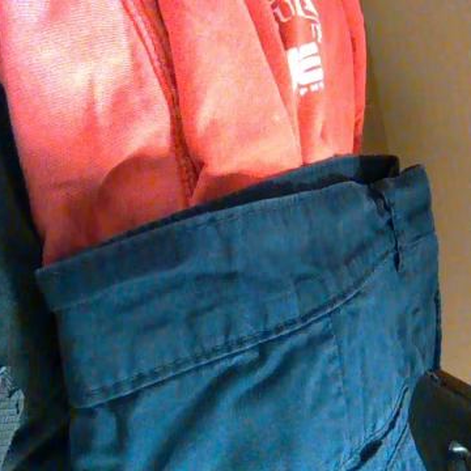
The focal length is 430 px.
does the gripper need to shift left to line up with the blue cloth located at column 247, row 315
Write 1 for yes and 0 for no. 0
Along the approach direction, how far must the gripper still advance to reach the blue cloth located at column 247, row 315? 34 mm
